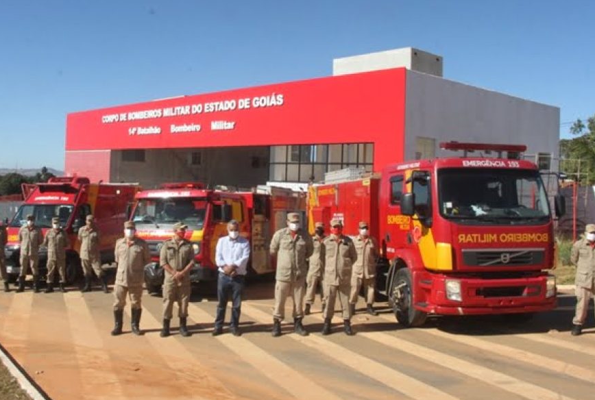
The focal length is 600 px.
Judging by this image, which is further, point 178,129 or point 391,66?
point 178,129

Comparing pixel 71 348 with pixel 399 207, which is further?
pixel 399 207

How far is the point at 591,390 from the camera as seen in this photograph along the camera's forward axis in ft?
21.2

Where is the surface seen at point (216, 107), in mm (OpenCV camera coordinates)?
(-3769, -4347, 28123)

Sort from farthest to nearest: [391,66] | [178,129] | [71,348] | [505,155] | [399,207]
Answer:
[178,129] → [391,66] → [505,155] → [399,207] → [71,348]

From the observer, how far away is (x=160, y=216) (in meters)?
13.1

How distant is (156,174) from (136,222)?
80.3 feet

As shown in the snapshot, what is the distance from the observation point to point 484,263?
8.78 m

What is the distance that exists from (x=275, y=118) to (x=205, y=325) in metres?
16.2

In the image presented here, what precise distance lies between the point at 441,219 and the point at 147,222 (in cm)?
688

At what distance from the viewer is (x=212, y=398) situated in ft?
19.8

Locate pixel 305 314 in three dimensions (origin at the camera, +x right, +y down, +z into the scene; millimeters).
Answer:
(145, 2114, 11060)

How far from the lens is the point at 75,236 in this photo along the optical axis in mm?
14801

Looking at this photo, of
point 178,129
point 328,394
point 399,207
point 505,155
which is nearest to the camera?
point 328,394

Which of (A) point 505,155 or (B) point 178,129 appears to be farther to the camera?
(B) point 178,129

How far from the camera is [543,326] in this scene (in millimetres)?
10129

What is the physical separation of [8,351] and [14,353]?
0.48 feet

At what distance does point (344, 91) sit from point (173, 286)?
14.8 metres

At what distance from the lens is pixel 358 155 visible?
23.2 metres

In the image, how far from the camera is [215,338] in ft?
29.5

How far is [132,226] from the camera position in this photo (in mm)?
9427

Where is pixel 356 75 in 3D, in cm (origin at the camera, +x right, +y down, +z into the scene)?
(213, -453, 2188)

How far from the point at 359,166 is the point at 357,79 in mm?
3340
